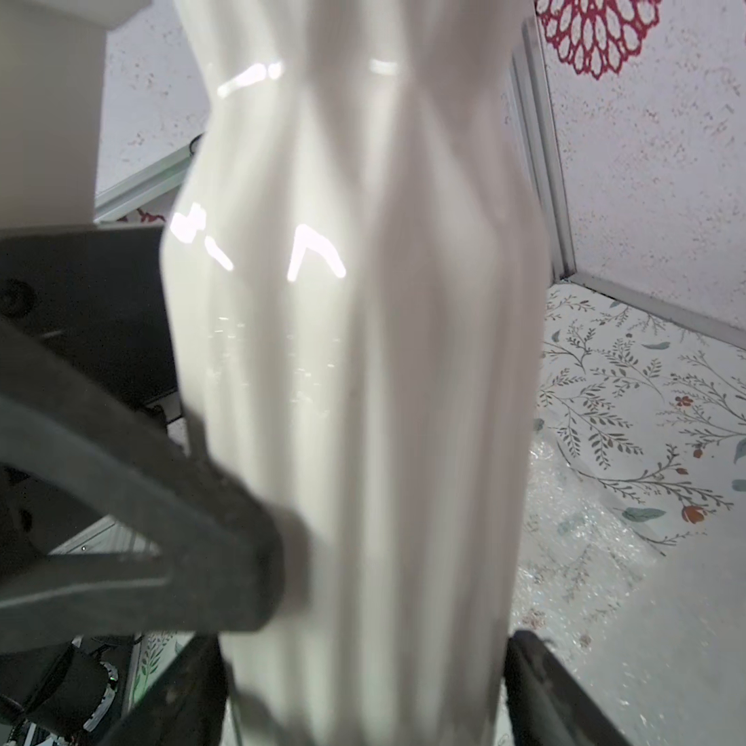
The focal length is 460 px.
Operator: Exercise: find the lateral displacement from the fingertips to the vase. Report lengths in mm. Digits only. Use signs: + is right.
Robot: -2
